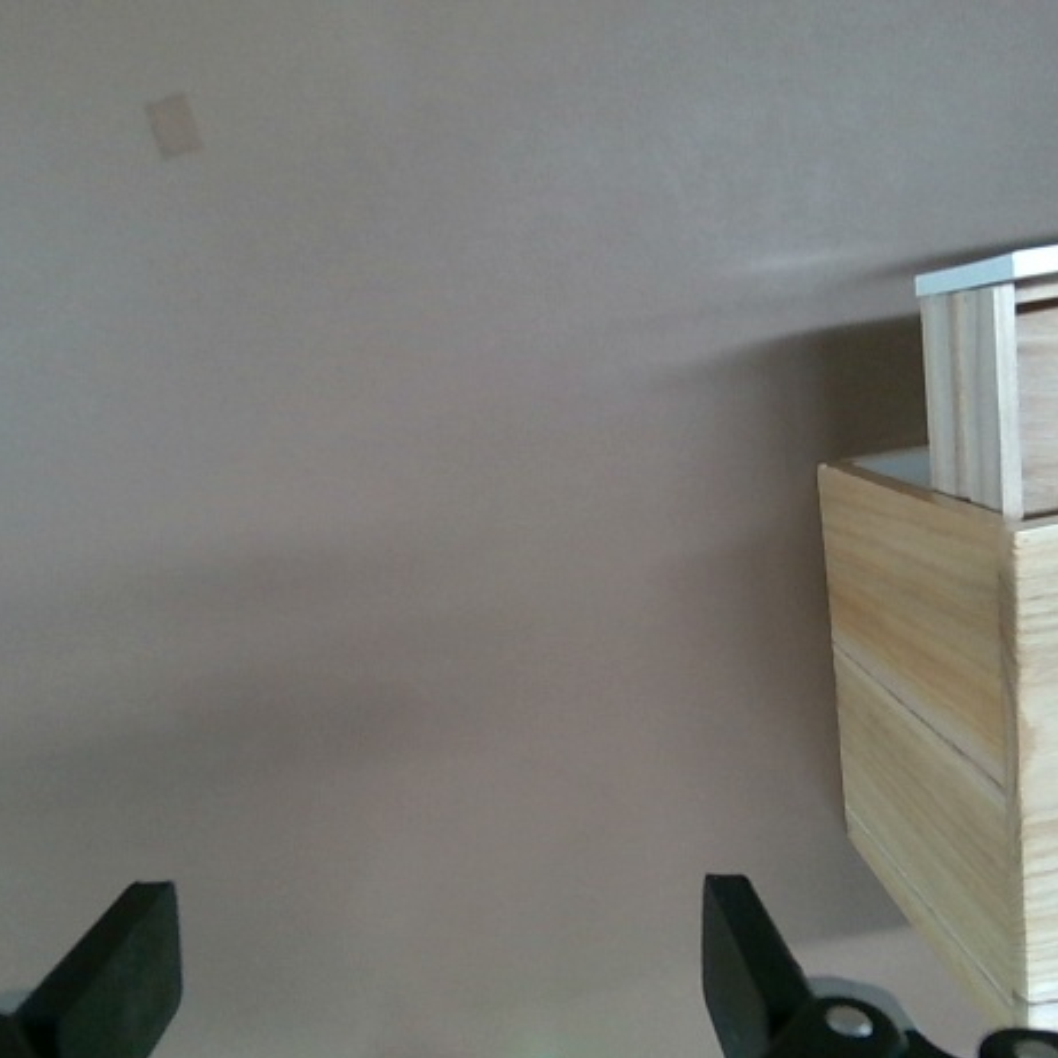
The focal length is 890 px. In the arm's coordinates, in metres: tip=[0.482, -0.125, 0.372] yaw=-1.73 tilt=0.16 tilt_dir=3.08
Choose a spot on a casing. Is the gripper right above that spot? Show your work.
Casing: pixel (1043, 759)
Going straight down, the gripper lands at: (473, 506)
Offset right in the image ≈ 0.224 m
Offset up in the image ≈ -0.064 m
Image right, in the arm's axes = (cos(yaw), sin(yaw)) = (cos(-1.73), sin(-1.73)) = (-0.159, -0.987)
Image up, in the arm's axes = (-sin(yaw), cos(yaw)) = (0.987, -0.159)
Move = offset right * image right + offset up * image up = 0.224 * (-0.159, -0.987) + (-0.064) * (0.987, -0.159) = (-0.099, -0.211) m
New position = tip + move = (0.482, -0.125) + (-0.099, -0.211) = (0.383, -0.336) m
Distance to move = sqrt((-0.099)^2 + (-0.211)^2) = 0.233 m
Lined up (within 0.02 m)? 0.233 >= 0.02, so no
